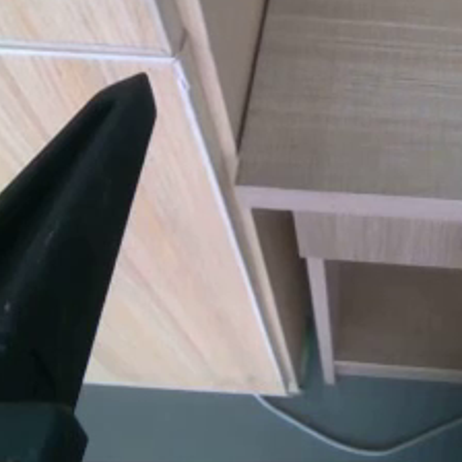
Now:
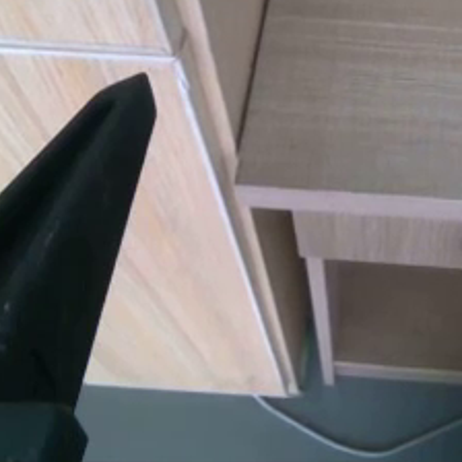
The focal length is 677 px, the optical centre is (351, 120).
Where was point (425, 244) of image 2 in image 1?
[426, 244]
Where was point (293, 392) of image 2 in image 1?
[294, 391]
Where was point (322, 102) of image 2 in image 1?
[323, 102]
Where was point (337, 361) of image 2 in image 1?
[337, 361]
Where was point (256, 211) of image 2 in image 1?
[257, 212]
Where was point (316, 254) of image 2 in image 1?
[317, 255]
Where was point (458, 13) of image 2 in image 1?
[460, 12]
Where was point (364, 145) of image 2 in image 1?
[364, 145]
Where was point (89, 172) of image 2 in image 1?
on the gripper
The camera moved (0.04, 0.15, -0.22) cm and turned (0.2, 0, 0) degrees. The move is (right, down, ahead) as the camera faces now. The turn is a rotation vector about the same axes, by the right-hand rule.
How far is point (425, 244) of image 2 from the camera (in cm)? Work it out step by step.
In image 1: (426, 244)
Lens distortion: small
Corrected for the turn = (426, 244) rotated by (-0.2, 0, 0) degrees = (426, 246)
Disparity in y = 246 - 244 = 2 px, too small to triangulate
Depth by eye ≈ 48.4 cm
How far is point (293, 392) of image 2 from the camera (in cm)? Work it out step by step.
In image 1: (294, 391)
Lens distortion: small
Corrected for the turn = (294, 391) rotated by (-0.2, 0, 0) degrees = (294, 394)
Disparity in y = 394 - 392 = 2 px, too small to triangulate
Depth by eye ≈ 97.4 cm
